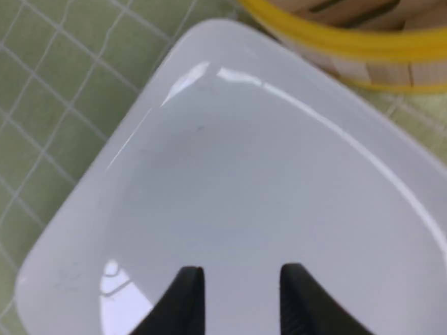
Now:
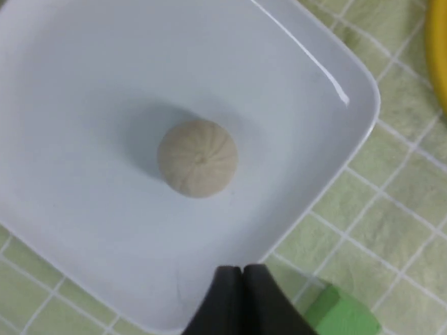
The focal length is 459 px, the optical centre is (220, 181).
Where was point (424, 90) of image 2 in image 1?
out of view
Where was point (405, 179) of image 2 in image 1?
out of view
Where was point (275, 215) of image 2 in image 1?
out of view
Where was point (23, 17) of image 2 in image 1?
[106, 165]
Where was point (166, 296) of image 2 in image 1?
out of view
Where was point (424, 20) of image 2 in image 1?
out of view
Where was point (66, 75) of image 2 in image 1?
[147, 220]
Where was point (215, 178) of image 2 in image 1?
out of view
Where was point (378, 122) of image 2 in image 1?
out of view
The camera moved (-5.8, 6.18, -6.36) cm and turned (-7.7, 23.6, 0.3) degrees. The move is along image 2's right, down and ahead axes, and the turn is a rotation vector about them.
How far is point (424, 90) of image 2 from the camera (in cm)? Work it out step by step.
Same point in image 1: out of view, so can't triangulate
Estimated depth ≈ 32.2 cm
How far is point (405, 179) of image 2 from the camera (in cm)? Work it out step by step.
Same point in image 1: out of view, so can't triangulate
Estimated depth ≈ 32.7 cm
